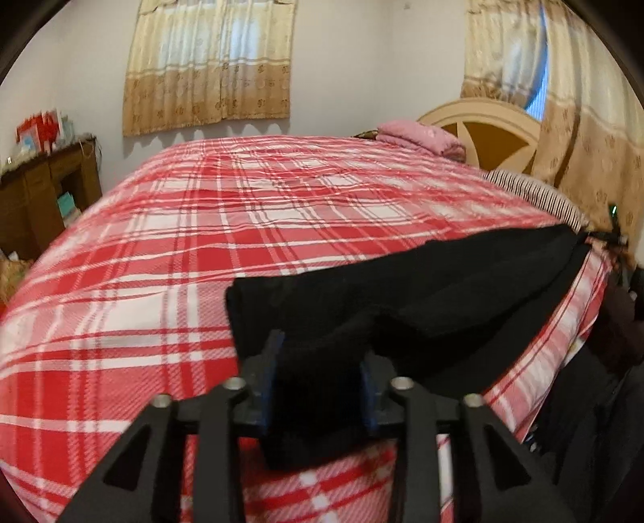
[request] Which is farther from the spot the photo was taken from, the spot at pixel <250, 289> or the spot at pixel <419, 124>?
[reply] spot at pixel <419, 124>
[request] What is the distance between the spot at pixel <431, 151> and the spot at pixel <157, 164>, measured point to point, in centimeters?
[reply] 143.2
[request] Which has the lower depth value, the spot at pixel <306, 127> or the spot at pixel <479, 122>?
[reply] spot at pixel <479, 122>
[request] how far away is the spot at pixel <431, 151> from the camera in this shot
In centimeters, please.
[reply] 125.0
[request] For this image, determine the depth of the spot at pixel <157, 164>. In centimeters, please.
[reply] 56.3
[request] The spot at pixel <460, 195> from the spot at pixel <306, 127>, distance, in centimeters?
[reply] 203.5
